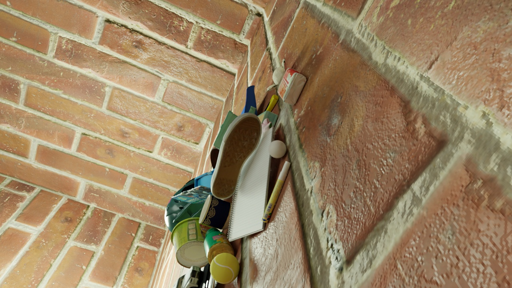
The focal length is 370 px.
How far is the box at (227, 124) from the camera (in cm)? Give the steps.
Edges: (213, 146), (255, 107)
Physical size ≈ 17.5 cm
Size in pixels = √((255 − 213)² + (146 − 107)²) = 57 px
Distance from the camera = focal length × physical size ÷ size in pixels = 370 × 17.5 ÷ 57 = 113.6 cm
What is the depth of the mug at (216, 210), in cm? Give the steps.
Edges: (220, 199), (212, 227)
Physical size ≈ 8.4 cm
Size in pixels = √((220 − 212)² + (227 − 199)²) = 29 px
Distance from the camera = focal length × physical size ÷ size in pixels = 370 × 8.4 ÷ 29 = 107.2 cm
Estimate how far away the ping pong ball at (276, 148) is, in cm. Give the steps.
Edges: (277, 140), (277, 158)
Physical size ≈ 4.1 cm
Size in pixels = 158 − 140 = 18 px
Distance from the camera = focal length × physical size ÷ size in pixels = 370 × 4.1 ÷ 18 = 84.3 cm
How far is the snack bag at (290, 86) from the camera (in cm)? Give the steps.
Edges: (297, 71), (283, 101)
Physical size ≈ 8.3 cm
Size in pixels = √((297 − 283)² + (101 − 71)²) = 33 px
Distance from the camera = focal length × physical size ÷ size in pixels = 370 × 8.3 ÷ 33 = 93.1 cm
